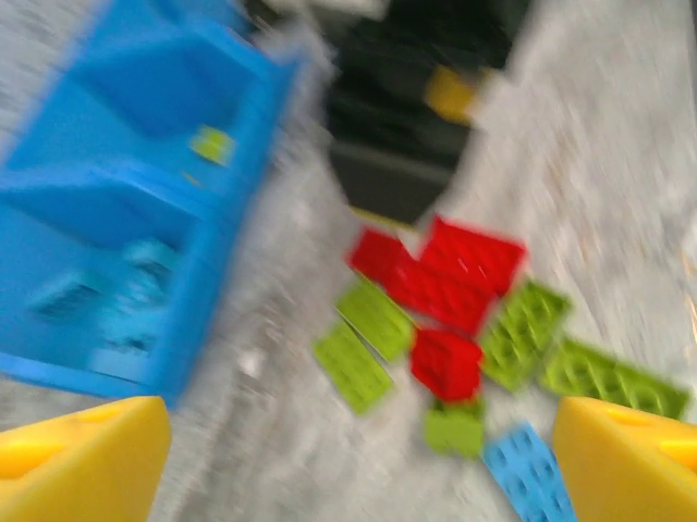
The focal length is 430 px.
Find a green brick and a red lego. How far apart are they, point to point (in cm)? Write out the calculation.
Green brick: at (359, 377), depth ≈ 28.3 cm
Red lego: at (473, 256), depth ≈ 27.8 cm
Difference across the image ≈ 10.9 cm
Depth difference = 28.3 - 27.8 = 0.5 cm
Total distance = √(difference across the image² + depth difference²) = √(10.9² + 0.5²) = 10.9 cm
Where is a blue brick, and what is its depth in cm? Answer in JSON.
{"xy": [521, 462], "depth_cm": 22.0}
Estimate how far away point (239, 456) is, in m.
0.30
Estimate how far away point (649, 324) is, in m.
0.24
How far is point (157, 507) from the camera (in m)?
0.31
